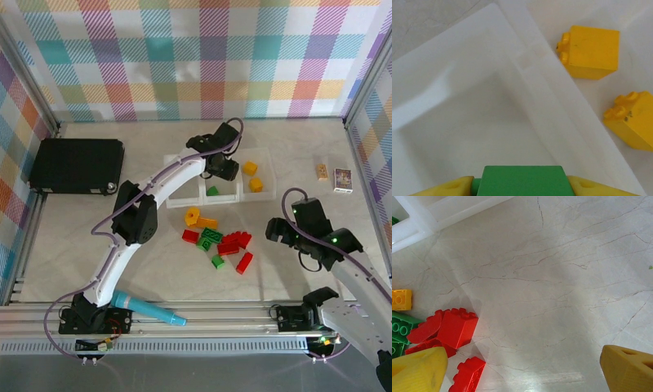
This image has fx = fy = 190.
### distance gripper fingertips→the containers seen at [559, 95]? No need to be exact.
It measures 2 inches.

